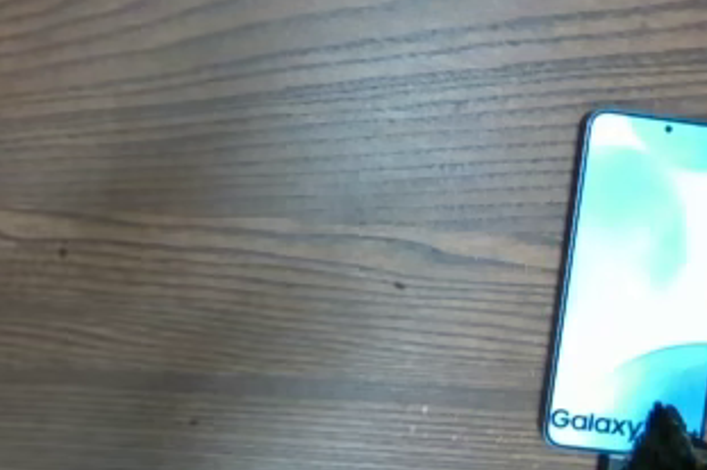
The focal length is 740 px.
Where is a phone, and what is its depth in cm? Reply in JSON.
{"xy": [662, 164], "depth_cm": 33.8}
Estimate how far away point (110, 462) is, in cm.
34.6
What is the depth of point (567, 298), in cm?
34.1
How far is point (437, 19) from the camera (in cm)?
34.2
